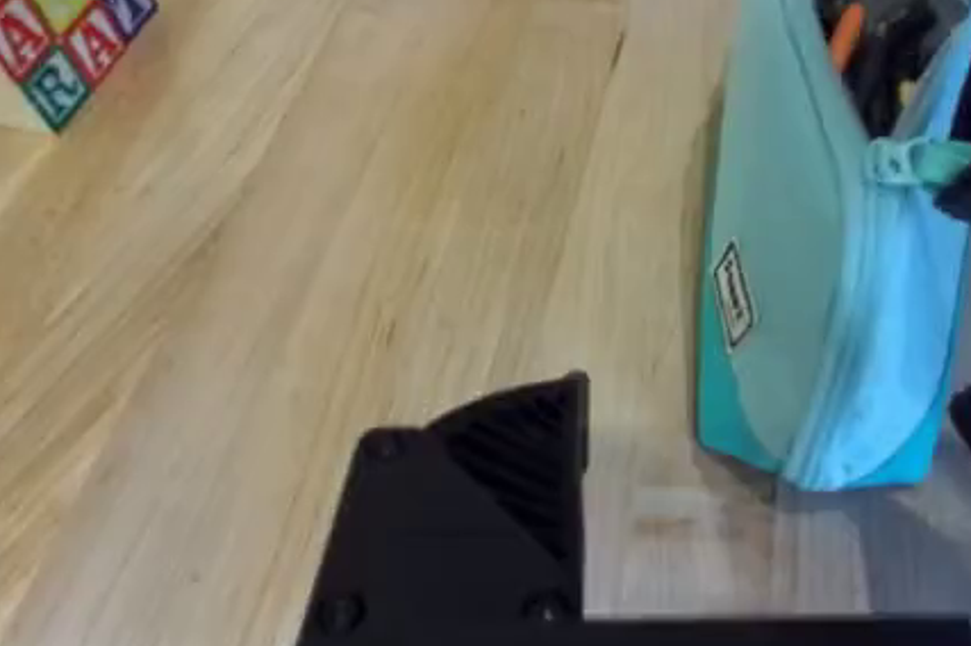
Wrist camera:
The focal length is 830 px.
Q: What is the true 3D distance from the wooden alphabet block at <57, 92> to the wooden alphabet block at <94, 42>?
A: About 0.031 meters
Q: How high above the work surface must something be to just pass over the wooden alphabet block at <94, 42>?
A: About 0.025 meters
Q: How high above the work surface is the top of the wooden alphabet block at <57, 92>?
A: About 0.024 meters
